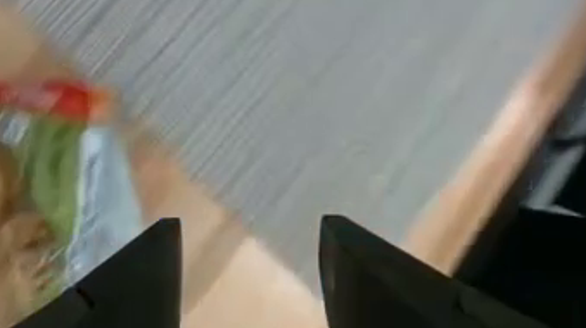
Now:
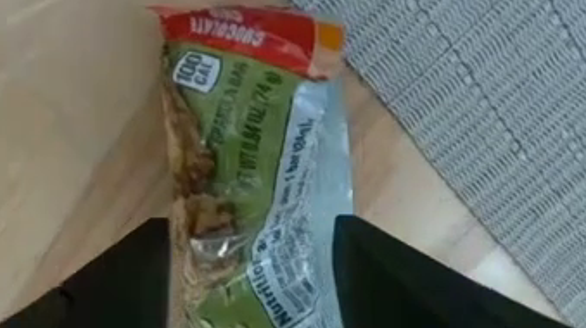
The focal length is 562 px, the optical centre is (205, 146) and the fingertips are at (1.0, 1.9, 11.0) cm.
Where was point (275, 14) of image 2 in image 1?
[61, 84]
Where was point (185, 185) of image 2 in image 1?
[9, 212]
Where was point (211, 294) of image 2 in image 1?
[36, 292]
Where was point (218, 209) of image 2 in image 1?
[37, 227]
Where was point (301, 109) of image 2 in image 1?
[87, 150]
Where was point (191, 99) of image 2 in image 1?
[8, 148]
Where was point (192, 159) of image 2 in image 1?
[13, 192]
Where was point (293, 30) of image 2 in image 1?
[77, 92]
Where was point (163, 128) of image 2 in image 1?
out of view
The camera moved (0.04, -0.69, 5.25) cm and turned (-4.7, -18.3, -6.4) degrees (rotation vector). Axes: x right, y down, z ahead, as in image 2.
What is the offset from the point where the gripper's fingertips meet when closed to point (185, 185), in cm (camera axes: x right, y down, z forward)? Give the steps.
Same point in image 1: (9, 212)
Lens distortion: small
With the camera's turn undone = (9, 212) rotated by (4.7, 18.3, 6.4) degrees = (193, 152)
Disparity in y = 152 - 185 = -33 px
Pixels from centre = 152 - 146 = 6 px
Depth = (focal length × move down - pixels from centre × move ahead) / disparity = (562 × (-0.69) - 6 × 5.25) / (-33) = (-387.78 - 31.5) / (-33) = -419.28 / (-33) = 12.7 cm
Right of the camera = (x - centre x) × depth / focal length = (185 - 205) × 12.7 / 562 = -0.5 cm
Down from the camera = (y - centre y) × depth / focal length = (185 - 146) × 12.7 / 562 = 0.9 cm
From the fingertips = (right, down, depth) - fingertips = (-0.5, 0.9, 12.7) - (1.0, 1.9, 11.0) = (-1.5, -1.0, 1.7) cm
Is that point where the fingertips would close? no
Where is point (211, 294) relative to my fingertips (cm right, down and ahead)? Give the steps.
Same point in image 1: (36, 292)
Lens distortion: small
With the camera's turn undone = (36, 292) rotated by (4.7, 18.3, 6.4) degrees = (210, 229)
Disparity in y = 229 - 294 = -65 px
Pixels from centre = 229 - 146 = 83 px
Depth = (focal length × move down - pixels from centre × move ahead) / disparity = (562 × (-0.69) - 83 × 5.25) / (-65) = (-387.78 - 435.75) / (-65) = -823.53 / (-65) = 12.7 cm
Right of the camera = (x - centre x) × depth / focal length = (211 - 205) × 12.7 / 562 = 0.1 cm
Down from the camera = (y - centre y) × depth / focal length = (294 - 146) × 12.7 / 562 = 3.3 cm
From the fingertips = (right, down, depth) - fingertips = (0.1, 3.3, 12.7) - (1.0, 1.9, 11.0) = (-0.9, 1.4, 1.7) cm
Is that point where the fingertips would close? no
